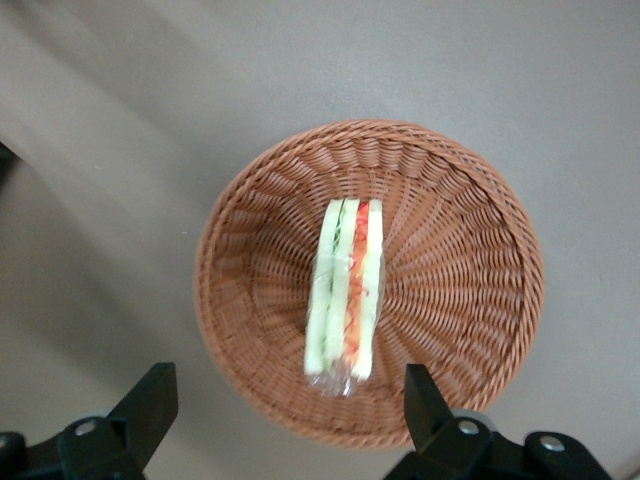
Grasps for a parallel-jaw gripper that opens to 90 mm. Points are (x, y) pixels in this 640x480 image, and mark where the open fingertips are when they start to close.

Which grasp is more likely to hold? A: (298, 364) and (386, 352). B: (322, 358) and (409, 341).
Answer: A

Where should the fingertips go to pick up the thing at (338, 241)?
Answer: [[298, 286], [391, 284]]

